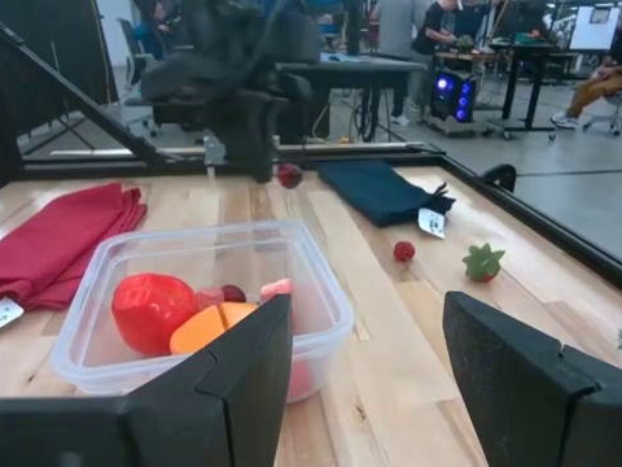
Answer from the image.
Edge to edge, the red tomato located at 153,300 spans 5.2 centimeters.
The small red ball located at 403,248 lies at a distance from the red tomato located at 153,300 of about 26.6 centimeters.
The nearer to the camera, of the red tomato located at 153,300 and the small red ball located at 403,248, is the red tomato.
